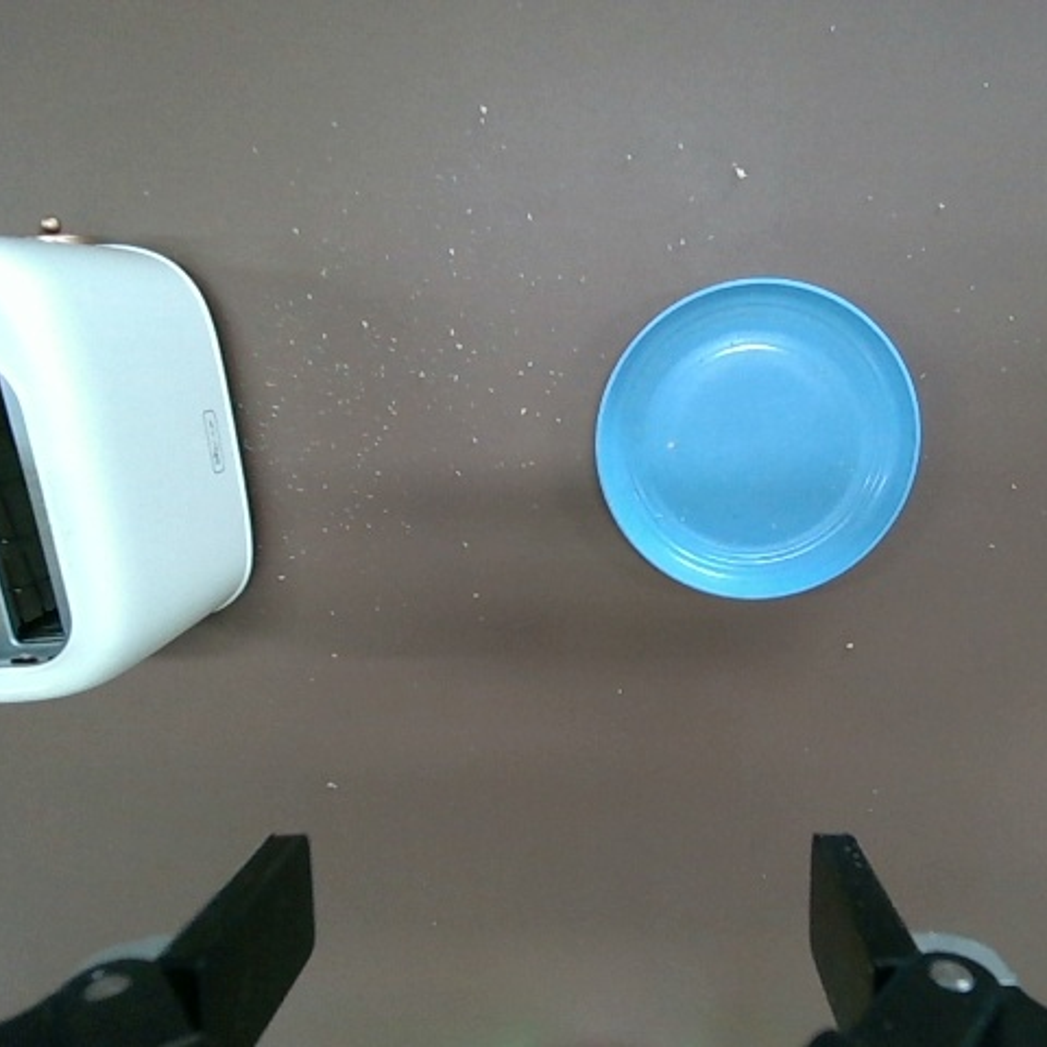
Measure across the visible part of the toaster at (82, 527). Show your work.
True span: about 22.4 cm
Opposite edges: (82, 243), (82, 688)
Span in pixels = 688 - 243 = 445 px
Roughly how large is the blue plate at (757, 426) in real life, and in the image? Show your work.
True span: about 19.7 cm
Opposite edges: (596, 438), (919, 438)
Span in pixels = 919 - 596 = 323 px
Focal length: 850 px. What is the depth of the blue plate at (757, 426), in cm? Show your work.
Distance = focal length * true span / span in pixels = 850 * 19.7 / 323 = 51.8 cm
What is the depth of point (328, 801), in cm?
61.1
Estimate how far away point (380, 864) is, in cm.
62.5
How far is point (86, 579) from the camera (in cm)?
39.6
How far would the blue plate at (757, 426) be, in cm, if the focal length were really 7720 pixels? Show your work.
Distance = focal length * true span / span in pixels = 7720 * 19.7 / 323 = 470.8 cm
